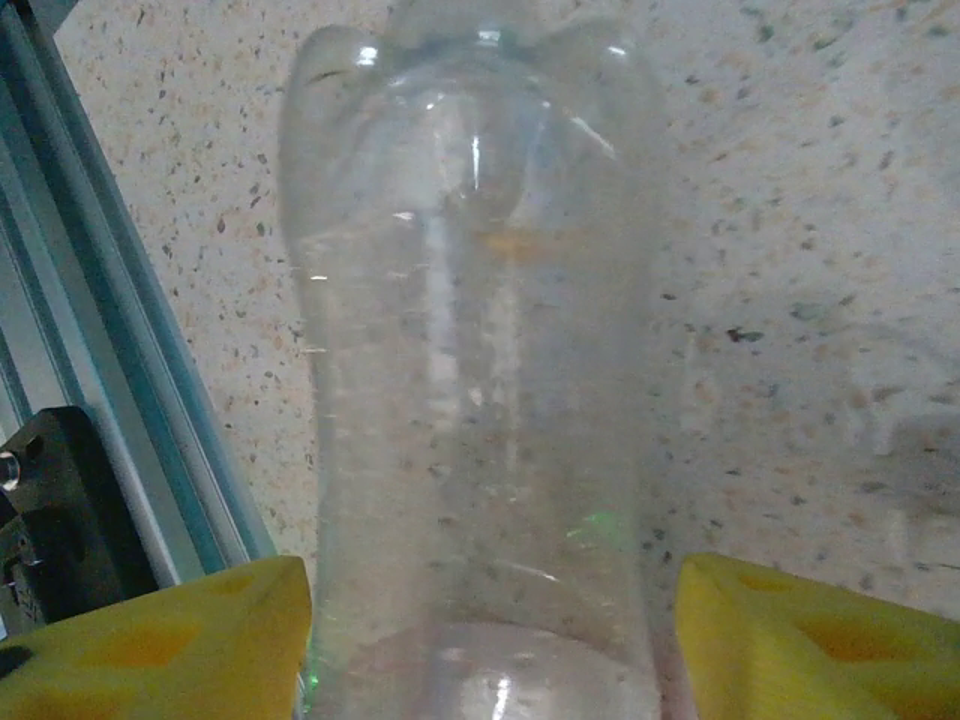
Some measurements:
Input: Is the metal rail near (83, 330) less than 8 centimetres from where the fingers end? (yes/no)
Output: no
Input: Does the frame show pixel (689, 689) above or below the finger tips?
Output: below
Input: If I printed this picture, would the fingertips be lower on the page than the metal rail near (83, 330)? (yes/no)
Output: yes
